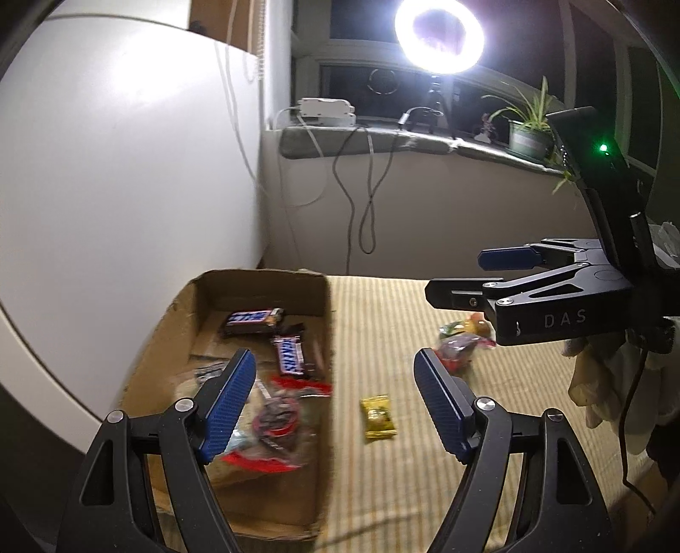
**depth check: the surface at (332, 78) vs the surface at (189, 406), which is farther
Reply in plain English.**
Of the surface at (332, 78) and the surface at (189, 406), the one sitting further away is the surface at (332, 78).

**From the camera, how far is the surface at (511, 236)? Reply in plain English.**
The surface at (511, 236) sits 65.5 centimeters from the camera.

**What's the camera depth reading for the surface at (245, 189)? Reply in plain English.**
The distance between the camera and the surface at (245, 189) comes out to 51.4 centimeters.

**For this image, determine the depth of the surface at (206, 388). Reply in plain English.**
The depth of the surface at (206, 388) is 8.2 centimeters.

